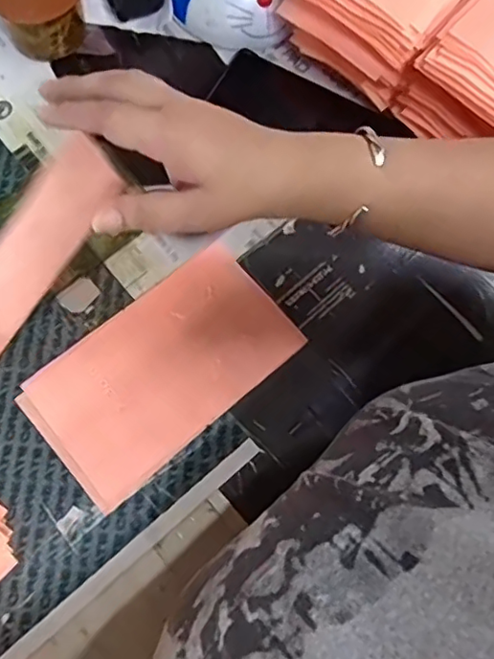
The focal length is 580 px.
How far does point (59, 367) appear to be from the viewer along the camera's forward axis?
436 mm

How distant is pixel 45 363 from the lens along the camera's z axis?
43.6 centimetres

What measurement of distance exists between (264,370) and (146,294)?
0.363 feet

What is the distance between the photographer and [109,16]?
0.520 m

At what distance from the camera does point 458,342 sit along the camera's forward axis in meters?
0.469

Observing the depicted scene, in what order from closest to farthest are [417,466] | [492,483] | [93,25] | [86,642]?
[492,483] < [417,466] < [86,642] < [93,25]

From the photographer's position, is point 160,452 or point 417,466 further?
point 160,452

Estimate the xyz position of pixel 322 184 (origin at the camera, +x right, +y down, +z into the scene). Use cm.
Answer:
(4.2, -8.3, 32.9)

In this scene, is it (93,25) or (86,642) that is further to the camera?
(93,25)

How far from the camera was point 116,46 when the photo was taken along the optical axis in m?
0.524

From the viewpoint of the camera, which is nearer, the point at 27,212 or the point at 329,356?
the point at 27,212

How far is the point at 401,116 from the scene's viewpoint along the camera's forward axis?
49.0cm

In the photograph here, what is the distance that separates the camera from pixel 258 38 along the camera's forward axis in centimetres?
51.5

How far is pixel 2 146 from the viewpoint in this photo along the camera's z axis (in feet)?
1.583

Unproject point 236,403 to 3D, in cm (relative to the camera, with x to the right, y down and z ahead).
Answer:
(-0.9, 5.5, 44.2)

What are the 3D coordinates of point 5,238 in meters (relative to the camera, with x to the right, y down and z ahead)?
(-0.145, -0.055, 0.336)

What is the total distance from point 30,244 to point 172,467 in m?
0.187

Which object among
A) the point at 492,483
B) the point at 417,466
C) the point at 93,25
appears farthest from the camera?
the point at 93,25

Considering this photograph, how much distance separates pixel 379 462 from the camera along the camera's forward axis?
305mm

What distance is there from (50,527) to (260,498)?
0.150 meters

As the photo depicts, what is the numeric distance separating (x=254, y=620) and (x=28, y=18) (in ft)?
1.542

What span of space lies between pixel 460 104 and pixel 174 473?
0.348m

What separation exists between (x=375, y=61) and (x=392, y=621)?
398 mm
